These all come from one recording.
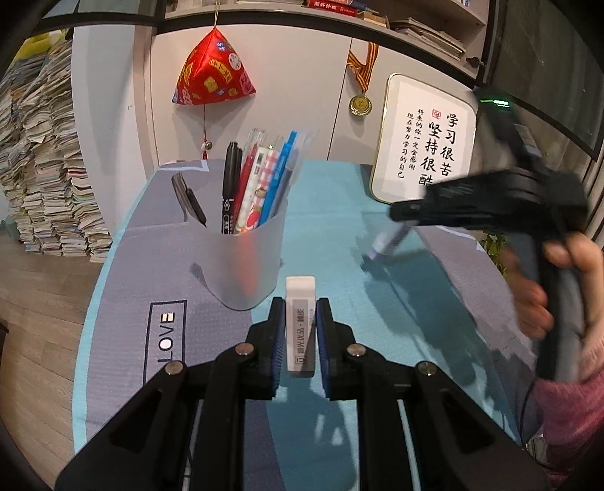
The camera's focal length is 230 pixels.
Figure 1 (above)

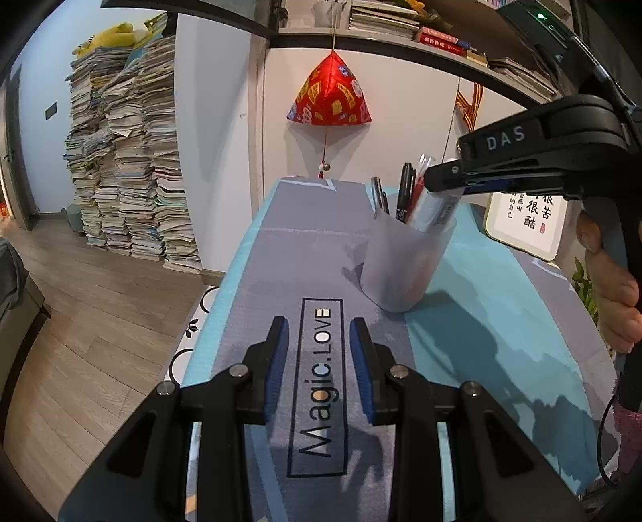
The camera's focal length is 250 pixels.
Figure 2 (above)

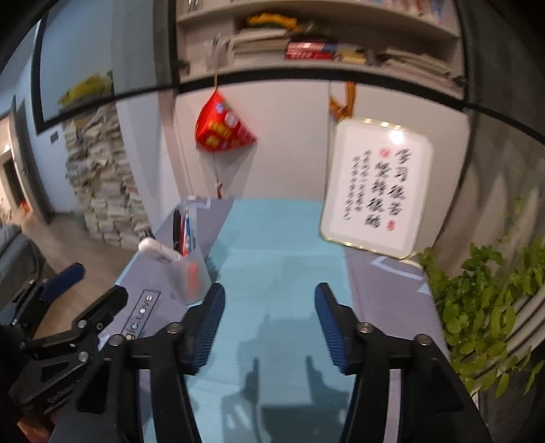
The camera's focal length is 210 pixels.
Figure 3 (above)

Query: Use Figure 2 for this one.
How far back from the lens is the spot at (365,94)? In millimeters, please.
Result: 522 mm
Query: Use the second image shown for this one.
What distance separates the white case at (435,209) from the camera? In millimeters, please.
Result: 167 mm
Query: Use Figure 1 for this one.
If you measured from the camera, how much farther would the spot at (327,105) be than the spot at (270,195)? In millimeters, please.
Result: 376 mm
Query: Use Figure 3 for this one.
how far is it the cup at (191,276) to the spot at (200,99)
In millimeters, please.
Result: 596 mm
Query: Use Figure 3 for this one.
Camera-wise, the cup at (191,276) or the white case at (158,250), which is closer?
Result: the white case
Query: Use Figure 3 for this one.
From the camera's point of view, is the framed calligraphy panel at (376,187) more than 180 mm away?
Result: yes
